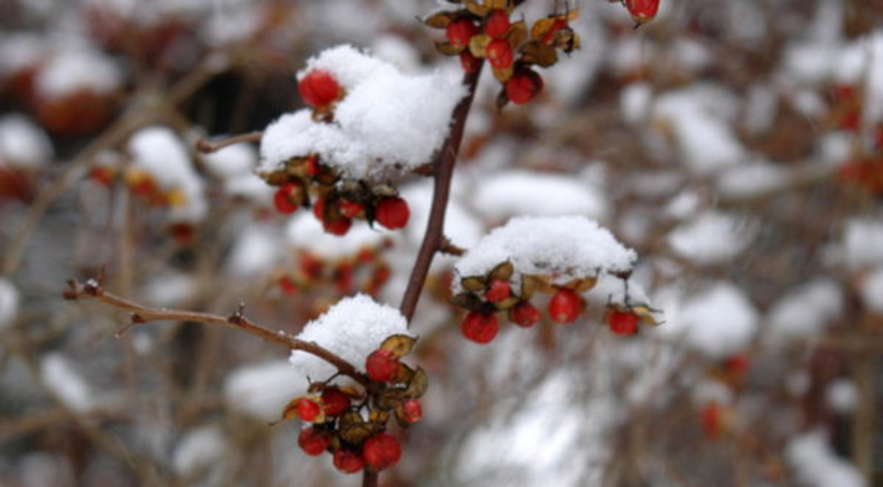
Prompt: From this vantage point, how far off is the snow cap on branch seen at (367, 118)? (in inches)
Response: 6.8

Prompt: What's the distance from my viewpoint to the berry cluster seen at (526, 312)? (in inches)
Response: 6.5

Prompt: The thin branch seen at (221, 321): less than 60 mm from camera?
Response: No.

